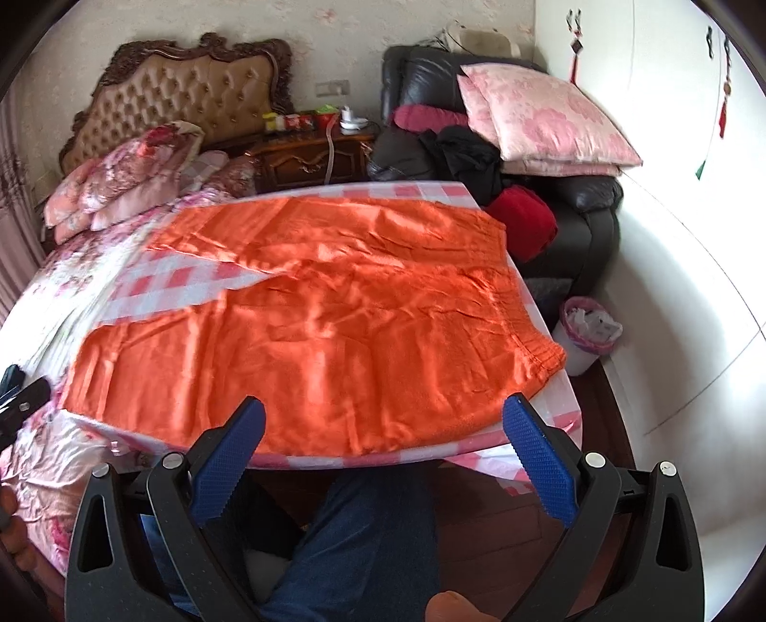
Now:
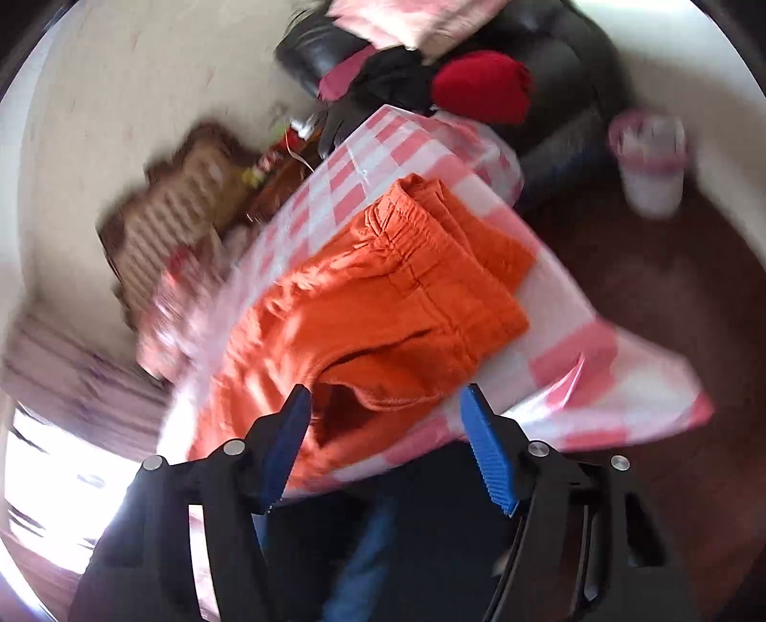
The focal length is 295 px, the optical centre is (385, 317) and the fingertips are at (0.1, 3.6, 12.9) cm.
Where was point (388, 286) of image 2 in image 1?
[502, 333]
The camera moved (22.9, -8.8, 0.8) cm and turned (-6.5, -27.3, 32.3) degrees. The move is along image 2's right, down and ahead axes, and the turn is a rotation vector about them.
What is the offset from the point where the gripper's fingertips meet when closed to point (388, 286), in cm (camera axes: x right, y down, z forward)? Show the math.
Same point in image 1: (502, 333)
Lens distortion: small
With the camera's turn undone = (502, 333) rotated by (6.5, 27.3, -32.3) degrees = (691, 157)
Disparity in x = 691 - 388 = 303 px
Pixels from centre = 691 - 385 = 306 px
Depth = (focal length * move right - pixels from centre * move ahead) / disparity = (295 * 22.9 - 306 * 0.8) / 303 = (6755.5 - 244.8) / 303 = 6510.7 / 303 = 21.5 cm
Right of the camera = (x - centre x) * depth / focal length = (388 - 385) * 21.5 / 295 = 0.2 cm
Down from the camera = (y - centre y) * depth / focal length = (286 - 317) * 21.5 / 295 = -2.3 cm
From the fingertips = (right, down, depth) - fingertips = (0.2, -2.3, 21.5) - (0.1, 3.6, 12.9) = (0.1, -5.9, 8.6) cm
Would closing now pinch that exact spot? no
